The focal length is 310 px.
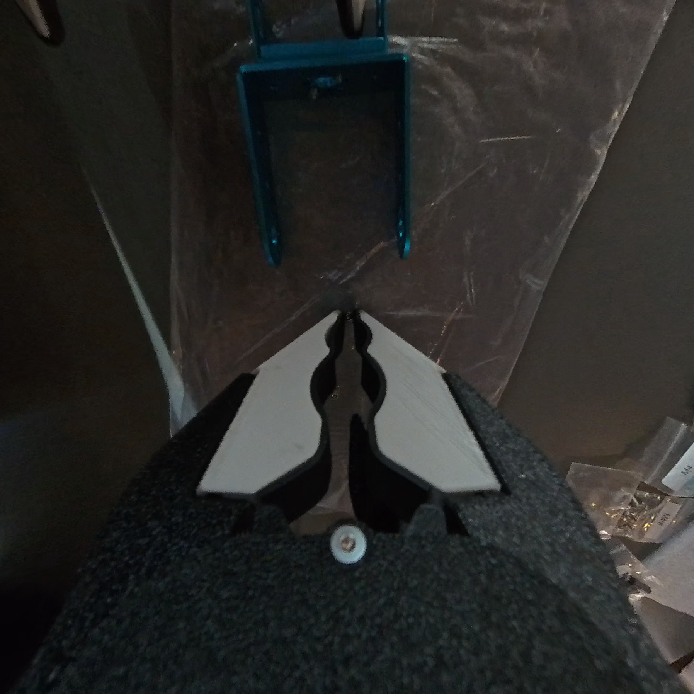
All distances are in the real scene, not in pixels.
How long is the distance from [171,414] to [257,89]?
0.159 metres

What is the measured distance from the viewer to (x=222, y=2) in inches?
4.43

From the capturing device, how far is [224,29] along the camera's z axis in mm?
115

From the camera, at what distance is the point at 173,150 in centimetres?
12.9

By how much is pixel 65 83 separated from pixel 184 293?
0.287 ft

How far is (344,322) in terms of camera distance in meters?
0.136

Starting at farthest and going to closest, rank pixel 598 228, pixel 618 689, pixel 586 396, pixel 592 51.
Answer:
pixel 586 396 → pixel 598 228 → pixel 592 51 → pixel 618 689

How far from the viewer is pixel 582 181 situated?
5.22 inches

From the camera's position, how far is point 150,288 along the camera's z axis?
5.90 inches

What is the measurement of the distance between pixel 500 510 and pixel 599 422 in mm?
164

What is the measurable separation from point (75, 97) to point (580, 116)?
201 mm

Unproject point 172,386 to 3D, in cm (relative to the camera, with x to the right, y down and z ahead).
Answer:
(-9.3, 2.1, 16.8)

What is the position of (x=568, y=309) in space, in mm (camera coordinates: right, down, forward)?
(110, -19, 153)

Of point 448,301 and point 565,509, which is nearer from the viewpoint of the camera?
point 565,509

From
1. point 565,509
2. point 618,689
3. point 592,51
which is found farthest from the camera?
point 592,51

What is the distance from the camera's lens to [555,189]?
0.440ft

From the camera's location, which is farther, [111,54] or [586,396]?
[586,396]

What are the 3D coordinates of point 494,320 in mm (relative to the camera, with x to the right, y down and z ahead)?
(74, -13, 156)

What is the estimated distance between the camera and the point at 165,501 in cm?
6.3

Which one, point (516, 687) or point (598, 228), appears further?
point (598, 228)

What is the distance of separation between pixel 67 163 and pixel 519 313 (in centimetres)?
21.3

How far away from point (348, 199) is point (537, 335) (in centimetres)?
11.6

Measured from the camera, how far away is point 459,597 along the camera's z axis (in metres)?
0.046
